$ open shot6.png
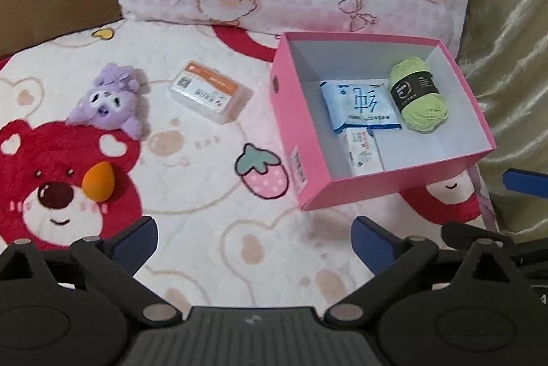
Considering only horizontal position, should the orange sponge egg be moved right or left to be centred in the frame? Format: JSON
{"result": "right"}

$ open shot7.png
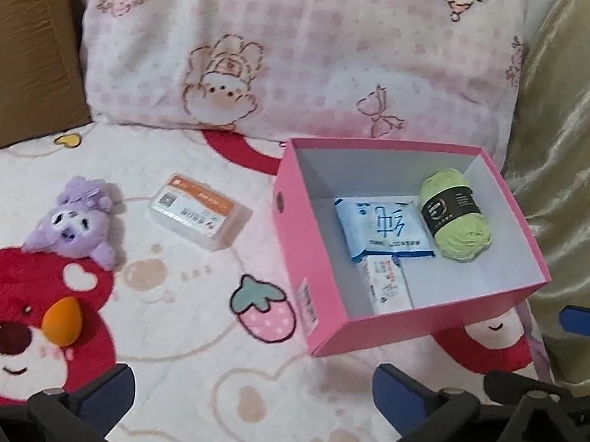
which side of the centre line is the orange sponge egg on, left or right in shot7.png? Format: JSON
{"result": "left"}

